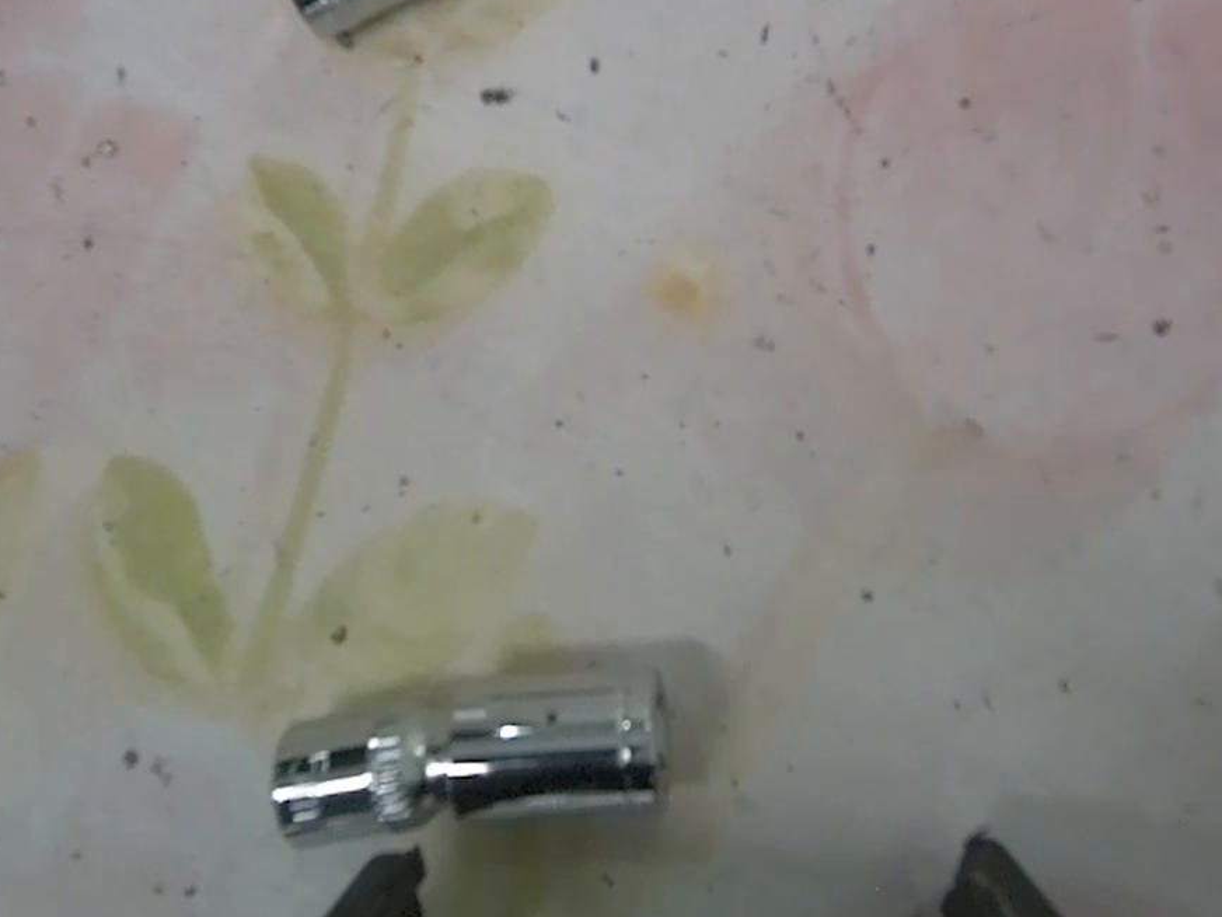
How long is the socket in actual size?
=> 4.4 centimetres
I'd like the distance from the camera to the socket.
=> 10.1 centimetres
